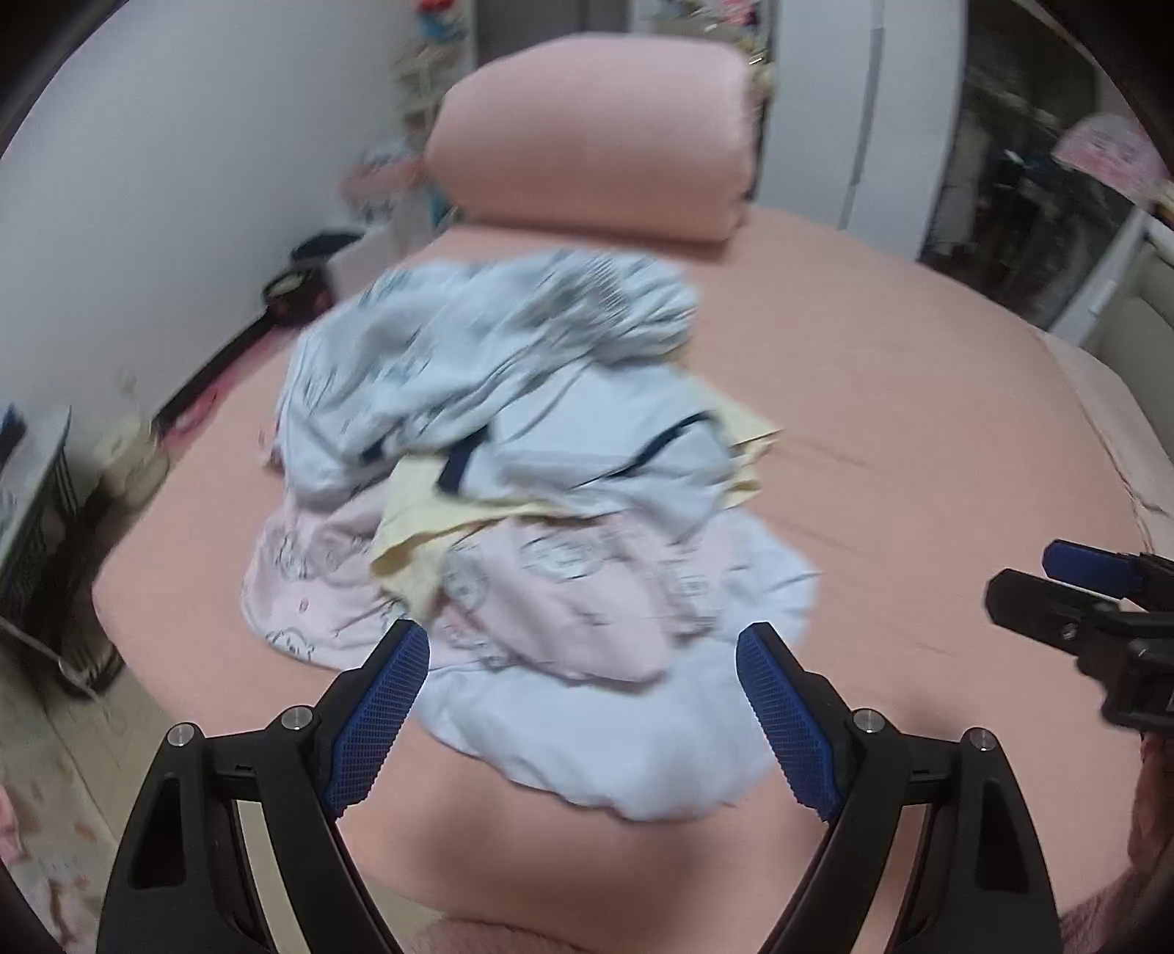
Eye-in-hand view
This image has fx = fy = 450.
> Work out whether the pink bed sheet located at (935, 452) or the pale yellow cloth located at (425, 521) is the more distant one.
It would be the pink bed sheet.
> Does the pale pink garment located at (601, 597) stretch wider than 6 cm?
yes
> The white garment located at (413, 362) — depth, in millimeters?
Maybe 274 mm.
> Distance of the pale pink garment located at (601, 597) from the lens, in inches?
The camera is 9.0 in from the pale pink garment located at (601, 597).
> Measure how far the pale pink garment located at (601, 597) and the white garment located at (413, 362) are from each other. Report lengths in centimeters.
Approximately 19.0 cm.
